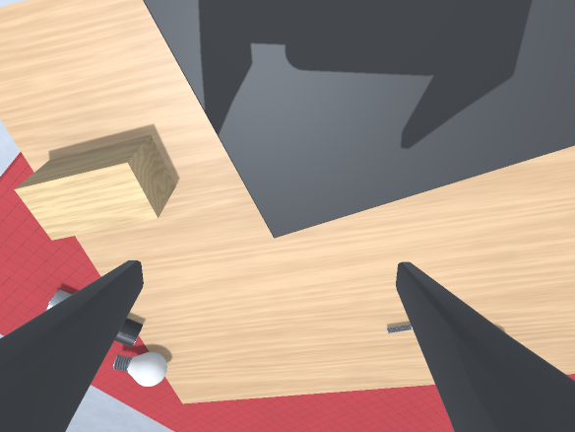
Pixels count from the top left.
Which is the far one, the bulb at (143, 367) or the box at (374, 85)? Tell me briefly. Probably the bulb.
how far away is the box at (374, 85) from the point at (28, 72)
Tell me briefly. About 176mm, straight-line.
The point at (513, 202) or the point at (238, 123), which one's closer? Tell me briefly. The closer one is the point at (238, 123).
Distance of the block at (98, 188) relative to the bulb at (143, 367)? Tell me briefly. Somewhere around 170mm.
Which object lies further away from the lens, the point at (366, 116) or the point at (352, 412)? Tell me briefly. The point at (352, 412) is the farther one.
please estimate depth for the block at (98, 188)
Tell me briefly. Roughly 211mm from the viewpoint.
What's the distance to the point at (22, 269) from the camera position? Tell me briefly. The depth is 295mm.
